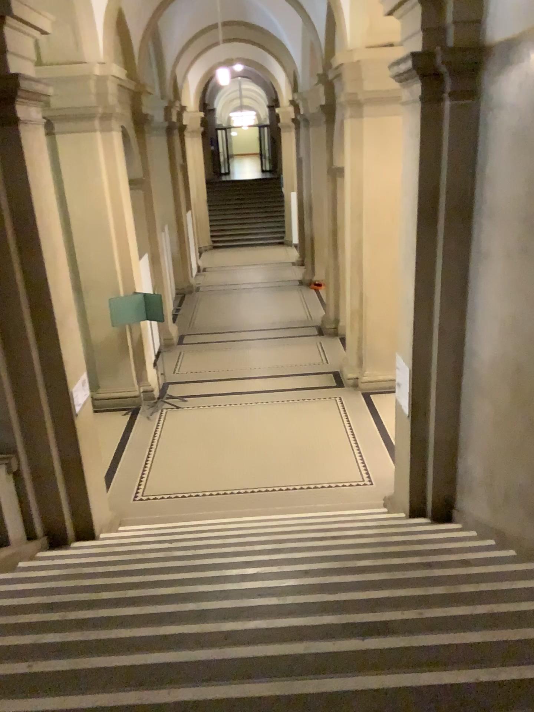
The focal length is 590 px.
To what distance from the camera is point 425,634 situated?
2494 mm

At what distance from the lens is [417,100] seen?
4297mm

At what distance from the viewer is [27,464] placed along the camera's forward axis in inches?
188

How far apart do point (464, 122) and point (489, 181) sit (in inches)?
19.3

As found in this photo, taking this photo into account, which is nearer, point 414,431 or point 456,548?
point 456,548

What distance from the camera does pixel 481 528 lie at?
427 centimetres

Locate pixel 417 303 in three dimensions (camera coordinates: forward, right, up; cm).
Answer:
(462, 119, 35)

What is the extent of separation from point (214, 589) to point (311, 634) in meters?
0.94

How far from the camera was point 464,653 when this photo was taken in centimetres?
229

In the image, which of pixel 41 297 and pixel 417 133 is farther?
pixel 41 297

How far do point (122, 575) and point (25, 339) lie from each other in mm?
1997

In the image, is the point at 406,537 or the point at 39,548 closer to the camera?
the point at 406,537

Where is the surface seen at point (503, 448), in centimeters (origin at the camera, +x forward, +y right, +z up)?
(375, 151, -63)

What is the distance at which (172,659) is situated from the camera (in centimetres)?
232

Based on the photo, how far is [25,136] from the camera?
4859mm

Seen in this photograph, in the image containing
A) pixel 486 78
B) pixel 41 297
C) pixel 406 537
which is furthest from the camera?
pixel 41 297

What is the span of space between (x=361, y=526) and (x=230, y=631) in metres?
2.43

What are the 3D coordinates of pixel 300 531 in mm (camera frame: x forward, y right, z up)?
(4770, 280, -1481)

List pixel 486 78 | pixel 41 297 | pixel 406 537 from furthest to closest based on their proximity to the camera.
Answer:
pixel 41 297 > pixel 406 537 > pixel 486 78

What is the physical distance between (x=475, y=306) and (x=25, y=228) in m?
3.42

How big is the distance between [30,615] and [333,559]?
1.82m

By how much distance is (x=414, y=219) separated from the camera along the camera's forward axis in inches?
177

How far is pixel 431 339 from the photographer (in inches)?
184
